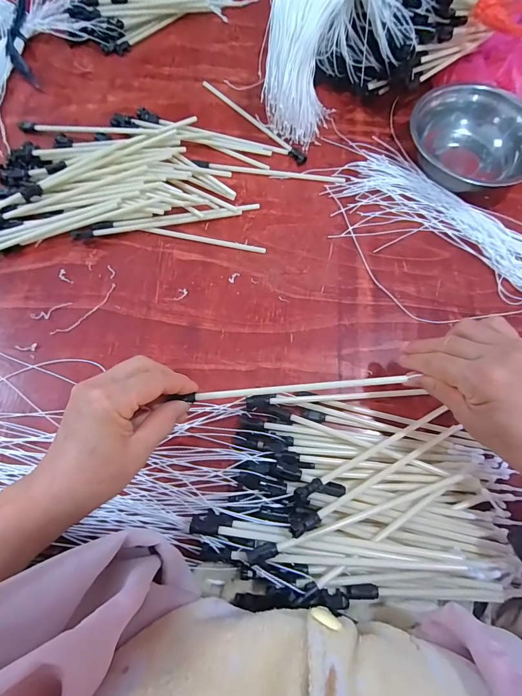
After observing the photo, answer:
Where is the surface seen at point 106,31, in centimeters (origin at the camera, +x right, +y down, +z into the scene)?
(-22.8, -46.7, 53.5)

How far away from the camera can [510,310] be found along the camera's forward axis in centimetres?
41.6

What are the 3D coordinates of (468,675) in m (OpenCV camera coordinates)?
(0.112, 0.177, 0.195)

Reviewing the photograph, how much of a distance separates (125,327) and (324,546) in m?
0.290

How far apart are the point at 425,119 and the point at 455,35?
0.410ft

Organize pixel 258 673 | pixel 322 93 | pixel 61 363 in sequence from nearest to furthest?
1. pixel 258 673
2. pixel 61 363
3. pixel 322 93

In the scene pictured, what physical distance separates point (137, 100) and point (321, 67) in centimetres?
26.6

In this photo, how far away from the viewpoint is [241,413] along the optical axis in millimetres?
361

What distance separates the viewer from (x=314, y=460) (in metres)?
0.343

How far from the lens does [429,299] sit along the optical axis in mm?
420

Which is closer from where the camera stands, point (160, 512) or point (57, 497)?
point (57, 497)

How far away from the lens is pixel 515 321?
0.410 metres

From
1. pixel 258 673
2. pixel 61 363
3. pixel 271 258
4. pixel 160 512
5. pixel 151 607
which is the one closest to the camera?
pixel 258 673

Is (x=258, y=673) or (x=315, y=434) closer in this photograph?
(x=258, y=673)

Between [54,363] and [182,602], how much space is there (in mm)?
273

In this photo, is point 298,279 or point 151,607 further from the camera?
point 298,279

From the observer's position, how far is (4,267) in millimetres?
425

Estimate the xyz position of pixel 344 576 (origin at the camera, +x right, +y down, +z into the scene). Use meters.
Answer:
(0.067, 0.184, 0.292)

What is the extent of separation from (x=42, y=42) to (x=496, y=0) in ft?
2.096

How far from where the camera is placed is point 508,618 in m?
0.547

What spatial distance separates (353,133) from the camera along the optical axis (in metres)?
0.505

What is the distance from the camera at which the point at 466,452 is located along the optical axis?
1.160 ft

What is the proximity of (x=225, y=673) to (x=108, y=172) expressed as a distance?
1.563 feet
